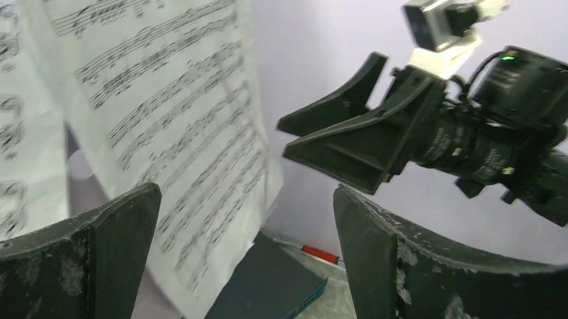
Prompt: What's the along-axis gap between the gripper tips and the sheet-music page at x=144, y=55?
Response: 11 cm.

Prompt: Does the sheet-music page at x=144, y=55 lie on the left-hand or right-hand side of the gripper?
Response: Left.

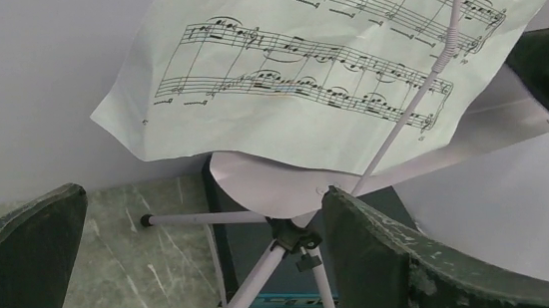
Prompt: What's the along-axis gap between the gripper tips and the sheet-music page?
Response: 6 cm.

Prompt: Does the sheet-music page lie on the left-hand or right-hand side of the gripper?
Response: Right.

